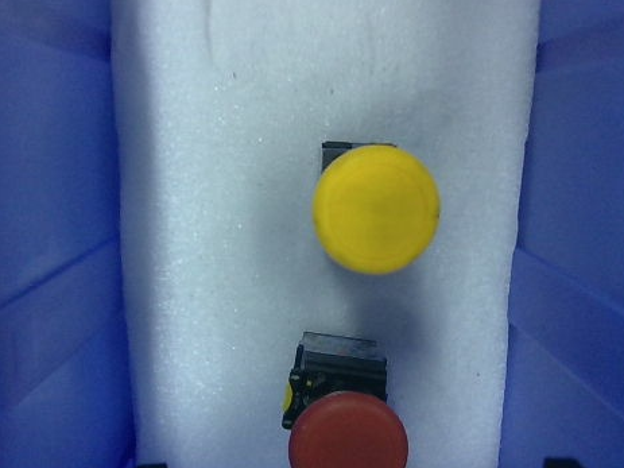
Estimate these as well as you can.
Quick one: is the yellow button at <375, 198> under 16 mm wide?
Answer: No.
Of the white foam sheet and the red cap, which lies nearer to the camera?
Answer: The red cap.
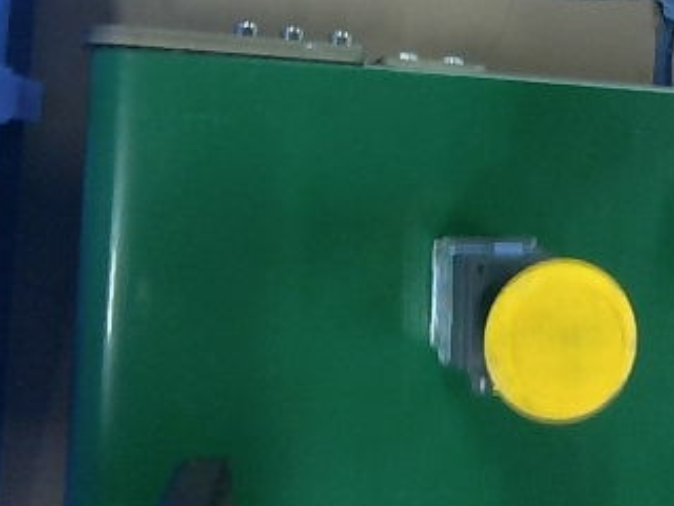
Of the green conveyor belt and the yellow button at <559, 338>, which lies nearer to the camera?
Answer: The yellow button.
